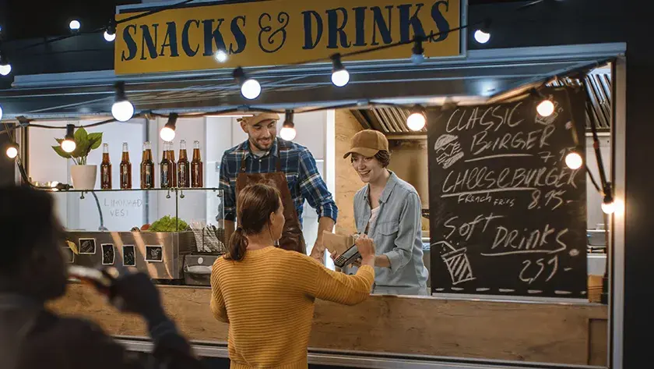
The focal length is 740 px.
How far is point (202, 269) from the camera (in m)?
4.77
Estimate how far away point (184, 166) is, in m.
5.22
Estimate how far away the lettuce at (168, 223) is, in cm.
480.9
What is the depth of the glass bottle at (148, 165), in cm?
519.5
